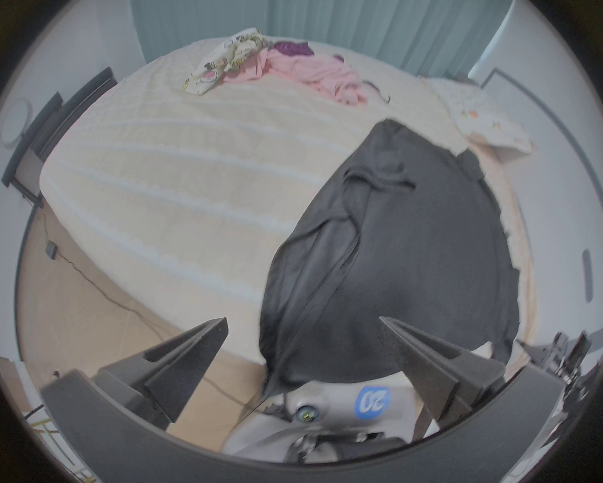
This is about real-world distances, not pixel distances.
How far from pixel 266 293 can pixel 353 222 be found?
127 mm

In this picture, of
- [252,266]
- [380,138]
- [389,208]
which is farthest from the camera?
[380,138]

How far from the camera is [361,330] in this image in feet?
0.505

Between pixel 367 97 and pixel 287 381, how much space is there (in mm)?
542

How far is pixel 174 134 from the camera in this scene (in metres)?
0.209

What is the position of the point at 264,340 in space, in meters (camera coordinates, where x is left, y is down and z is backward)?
(0.035, 0.095, -0.141)

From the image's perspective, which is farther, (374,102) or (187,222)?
(374,102)

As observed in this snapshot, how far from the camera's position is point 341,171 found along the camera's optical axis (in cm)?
21.2

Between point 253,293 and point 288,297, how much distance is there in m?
0.035

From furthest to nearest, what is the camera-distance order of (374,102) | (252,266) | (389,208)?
(374,102) → (389,208) → (252,266)

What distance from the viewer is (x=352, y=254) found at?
0.177 metres

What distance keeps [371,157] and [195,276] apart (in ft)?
0.957

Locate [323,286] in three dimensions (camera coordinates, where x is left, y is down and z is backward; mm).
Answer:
(-23, 46, -161)

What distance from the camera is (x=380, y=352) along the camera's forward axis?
15.0cm

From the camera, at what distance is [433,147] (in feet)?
0.909

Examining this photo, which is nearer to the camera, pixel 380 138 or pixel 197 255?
pixel 197 255

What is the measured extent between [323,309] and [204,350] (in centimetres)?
11.5

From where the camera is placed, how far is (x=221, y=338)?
8.1 centimetres

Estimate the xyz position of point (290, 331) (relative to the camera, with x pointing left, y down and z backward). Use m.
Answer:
(0.010, 0.086, -0.145)

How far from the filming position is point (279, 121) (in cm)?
23.9

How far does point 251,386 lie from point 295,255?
5.85 inches

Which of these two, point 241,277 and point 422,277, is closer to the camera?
point 241,277

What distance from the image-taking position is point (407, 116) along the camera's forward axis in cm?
32.4
